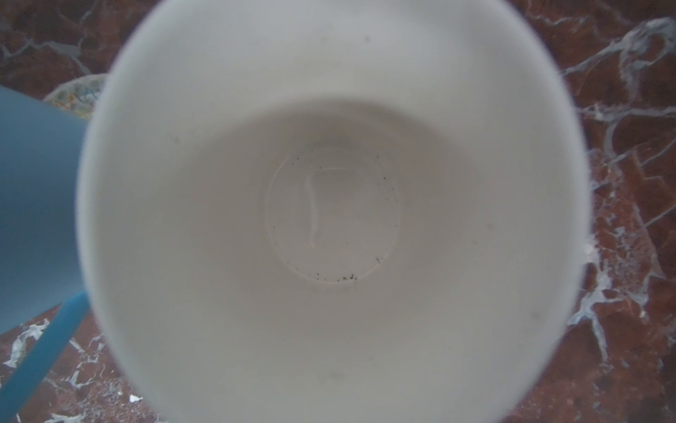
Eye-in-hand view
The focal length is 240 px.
Depth-wise, how much farther is the surface at 592,386 than the surface at 354,208?
2.6 centimeters more distance.
What's the 3D distance the surface at 345,340 to the surface at 88,31?
About 19.8 centimeters apart.
From the surface at 126,15, how far is the surface at 532,17?
Around 21.9 centimeters, point to point.
is the surface at 532,17 further away than 20 centimeters from cam
No
Depth estimate for the surface at 126,15, please.
Its depth is about 13.0 centimeters.
please estimate depth for the surface at 345,340
About 7.5 centimeters.
Distance of the surface at 592,386 relative to the surface at 354,208?
Around 18.5 centimeters, point to point.
Depth reading at the surface at 598,263?
I'd say 14.0 centimeters.
